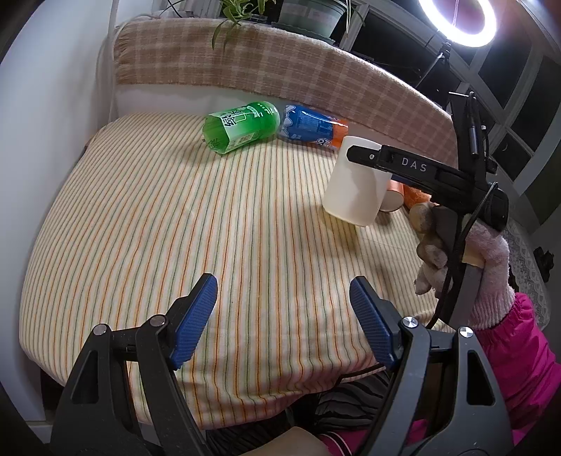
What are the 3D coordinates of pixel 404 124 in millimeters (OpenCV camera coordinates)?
(278, -219, 385)

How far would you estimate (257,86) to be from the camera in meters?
0.332

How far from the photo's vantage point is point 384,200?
0.301 m

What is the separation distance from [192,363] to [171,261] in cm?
9.3

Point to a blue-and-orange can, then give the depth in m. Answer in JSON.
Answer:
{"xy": [311, 129], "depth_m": 0.345}

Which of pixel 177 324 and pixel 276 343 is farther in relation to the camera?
pixel 276 343

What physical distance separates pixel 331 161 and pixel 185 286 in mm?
315

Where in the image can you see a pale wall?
[52, 105]

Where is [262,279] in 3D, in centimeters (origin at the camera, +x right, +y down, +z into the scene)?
(-1.5, 5.3, 19.9)

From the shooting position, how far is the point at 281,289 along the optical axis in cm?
19.7

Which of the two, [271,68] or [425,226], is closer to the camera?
[425,226]

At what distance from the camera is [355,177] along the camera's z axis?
0.216 m

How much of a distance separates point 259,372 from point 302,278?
101mm

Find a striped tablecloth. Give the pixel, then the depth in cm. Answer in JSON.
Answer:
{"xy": [168, 224], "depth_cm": 20.1}

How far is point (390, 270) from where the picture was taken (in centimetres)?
24.8

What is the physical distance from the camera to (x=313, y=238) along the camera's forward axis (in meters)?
0.247

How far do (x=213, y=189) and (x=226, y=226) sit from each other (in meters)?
0.055

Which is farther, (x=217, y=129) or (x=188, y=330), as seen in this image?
(x=217, y=129)

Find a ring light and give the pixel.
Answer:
[455,21]

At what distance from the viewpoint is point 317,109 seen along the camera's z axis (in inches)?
14.71

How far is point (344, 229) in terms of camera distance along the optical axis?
0.272m

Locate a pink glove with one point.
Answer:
(487, 266)

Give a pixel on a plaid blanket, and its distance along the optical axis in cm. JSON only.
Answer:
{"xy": [245, 66], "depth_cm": 30.1}
